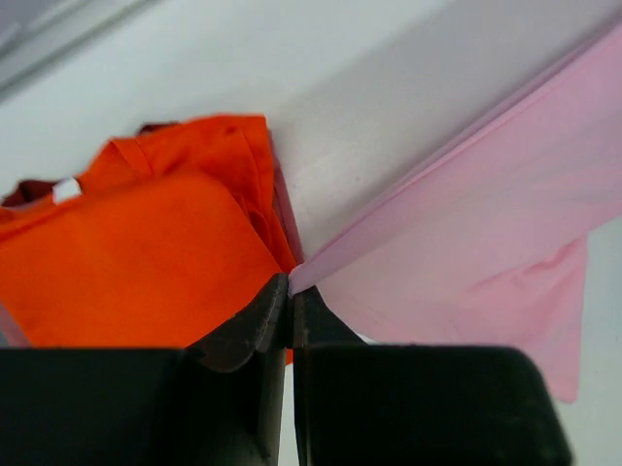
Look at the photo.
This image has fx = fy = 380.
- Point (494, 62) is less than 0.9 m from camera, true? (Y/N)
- Y.
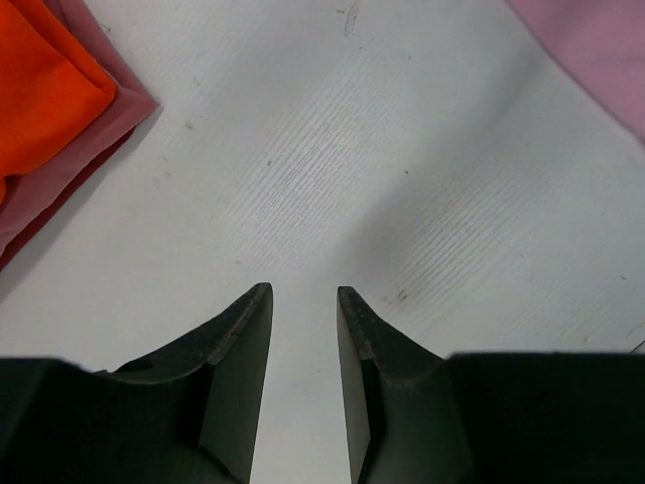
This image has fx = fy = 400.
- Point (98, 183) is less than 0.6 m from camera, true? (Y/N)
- Y.
